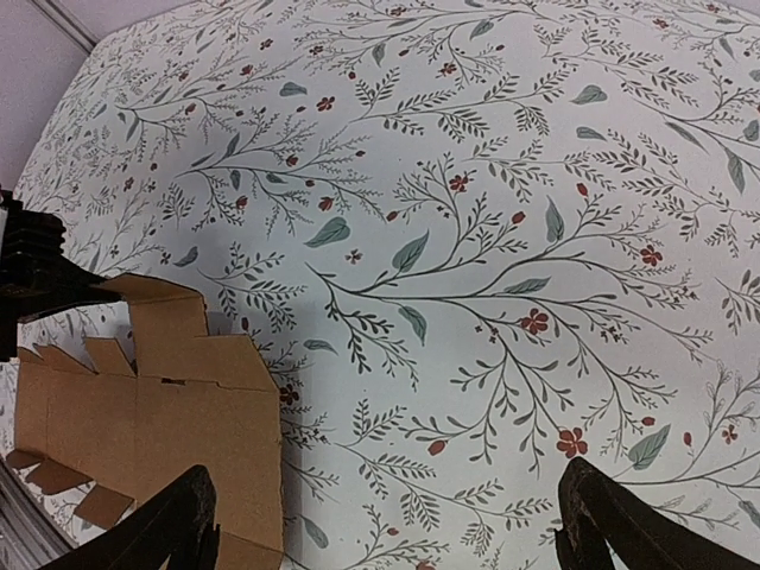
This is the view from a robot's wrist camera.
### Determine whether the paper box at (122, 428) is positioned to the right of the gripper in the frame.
nope

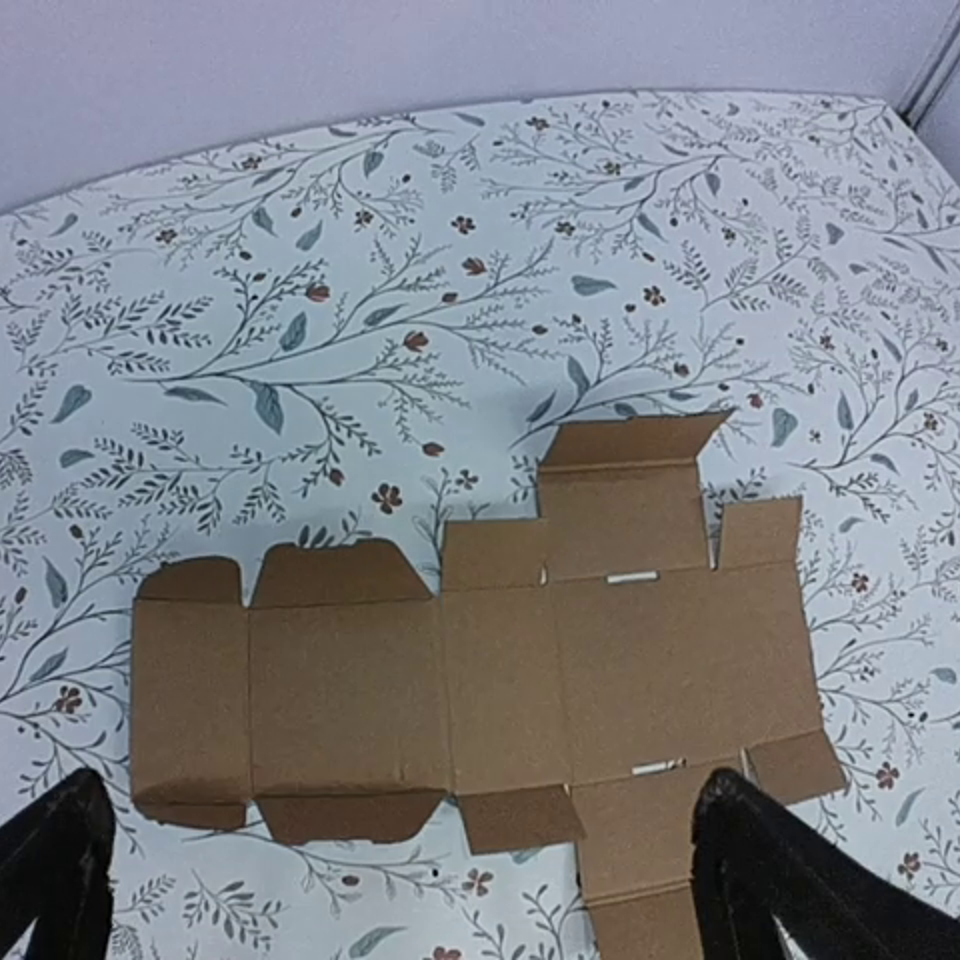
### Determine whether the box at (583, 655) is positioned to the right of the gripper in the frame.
yep

